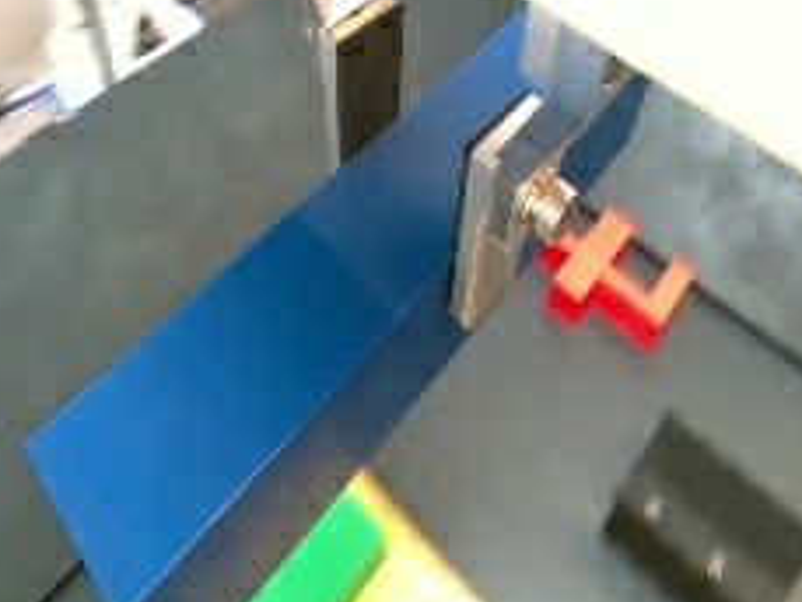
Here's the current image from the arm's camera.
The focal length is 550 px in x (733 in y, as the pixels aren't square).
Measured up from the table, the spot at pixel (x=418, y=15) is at 10.7 centimetres.
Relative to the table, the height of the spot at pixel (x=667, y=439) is 2.7 centimetres.
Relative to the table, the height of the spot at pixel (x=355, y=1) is 32.9 centimetres.
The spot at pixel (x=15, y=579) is 2.3 centimetres above the table.
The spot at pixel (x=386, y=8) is 32.6 centimetres above the table.
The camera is 39.9 centimetres above the table.
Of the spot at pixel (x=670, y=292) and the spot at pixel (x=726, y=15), the spot at pixel (x=726, y=15) is higher.
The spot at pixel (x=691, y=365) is 0.0 centimetres above the table.
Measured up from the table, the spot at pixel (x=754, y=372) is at 0.0 centimetres.
